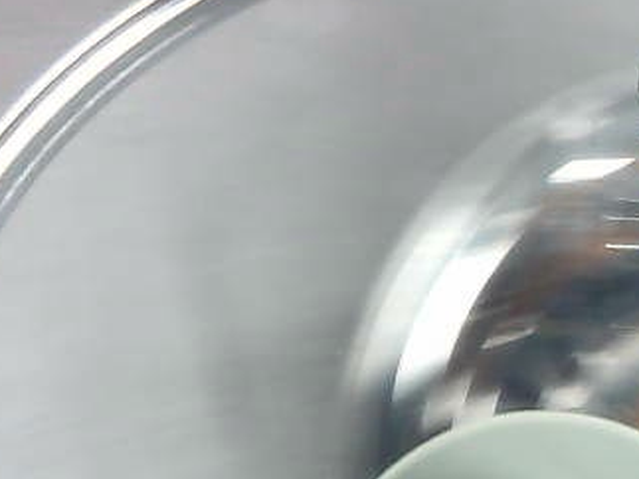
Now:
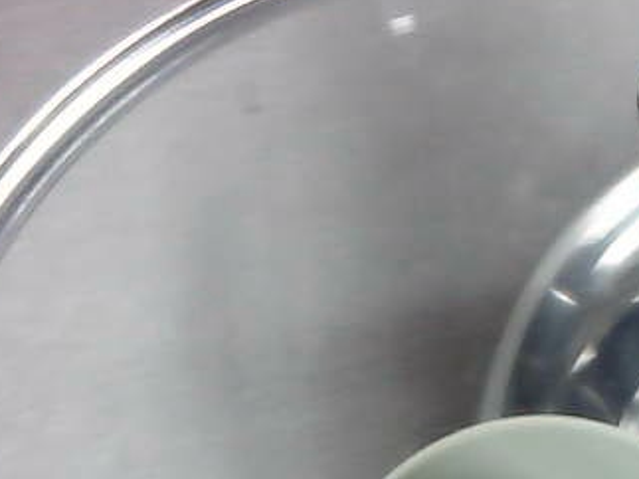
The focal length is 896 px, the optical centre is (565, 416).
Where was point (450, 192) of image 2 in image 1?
[369, 198]
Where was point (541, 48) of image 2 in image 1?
[452, 34]
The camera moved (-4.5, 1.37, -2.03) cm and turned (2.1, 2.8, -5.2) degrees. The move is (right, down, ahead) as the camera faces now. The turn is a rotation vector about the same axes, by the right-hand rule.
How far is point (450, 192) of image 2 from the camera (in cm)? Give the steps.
Same point in image 1: (369, 198)
Lens distortion: small
Corrected for the turn = (369, 198) rotated by (-2.1, -2.8, 5.2) degrees = (344, 211)
Shift in x = 344 − 450 = -106 px
Pixels from centre = 344 − 565 = -221 px
Depth = (focal length × move right − pixels from centre × move ahead) ÷ shift = (896 × (-4.5) − (-221) × (-2.03)) ÷ (-106) = (-4032 − 448.63) ÷ (-106) = -4480.63 ÷ (-106) = 42.3 cm
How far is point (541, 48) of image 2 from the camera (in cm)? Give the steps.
Same point in image 1: (452, 34)
Lens distortion: small
Corrected for the turn = (452, 34) rotated by (-2.1, -2.8, 5.2) degrees = (443, 59)
Shift in x = 443 − 541 = -98 px
Pixels from centre = 443 − 565 = -122 px
Depth = (focal length × move right − pixels from centre × move ahead) ÷ shift = (896 × (-4.5) − (-122) × (-2.03)) ÷ (-98) = (-4032 − 247.66) ÷ (-98) = -4279.66 ÷ (-98) = 43.7 cm
